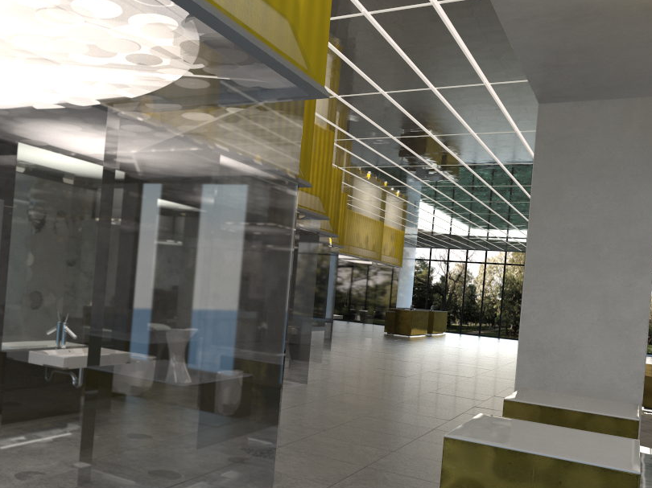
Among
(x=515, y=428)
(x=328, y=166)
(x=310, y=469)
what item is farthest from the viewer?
(x=328, y=166)

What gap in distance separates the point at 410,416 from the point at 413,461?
3746 millimetres

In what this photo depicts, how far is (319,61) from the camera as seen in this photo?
5947 millimetres

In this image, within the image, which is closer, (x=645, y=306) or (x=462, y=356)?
(x=645, y=306)

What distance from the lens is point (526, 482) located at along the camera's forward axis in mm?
5534

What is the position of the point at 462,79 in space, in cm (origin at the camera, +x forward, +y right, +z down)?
(1238, 216, -271)

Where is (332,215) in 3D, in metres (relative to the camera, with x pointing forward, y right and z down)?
(21.09, 0.13, -0.85)

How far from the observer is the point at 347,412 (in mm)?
13071

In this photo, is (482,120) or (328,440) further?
(482,120)

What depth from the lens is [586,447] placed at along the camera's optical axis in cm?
601

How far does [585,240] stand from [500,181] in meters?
11.2

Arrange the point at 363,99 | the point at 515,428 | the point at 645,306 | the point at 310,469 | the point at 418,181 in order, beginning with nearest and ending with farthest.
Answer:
the point at 515,428, the point at 310,469, the point at 645,306, the point at 363,99, the point at 418,181

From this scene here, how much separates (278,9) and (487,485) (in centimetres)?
393

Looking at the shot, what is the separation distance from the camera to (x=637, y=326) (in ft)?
36.1

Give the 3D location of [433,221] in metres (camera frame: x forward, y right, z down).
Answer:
(34.62, 4.85, -1.02)

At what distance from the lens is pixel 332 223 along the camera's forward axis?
834 inches

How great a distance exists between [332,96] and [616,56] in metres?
5.30

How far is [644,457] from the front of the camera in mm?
12314

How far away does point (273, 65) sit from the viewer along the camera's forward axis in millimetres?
5242

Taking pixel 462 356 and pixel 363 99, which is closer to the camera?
pixel 363 99

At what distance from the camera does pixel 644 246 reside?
36.4 feet

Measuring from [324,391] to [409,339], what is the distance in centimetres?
2316

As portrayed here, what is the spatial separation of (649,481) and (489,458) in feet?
19.7
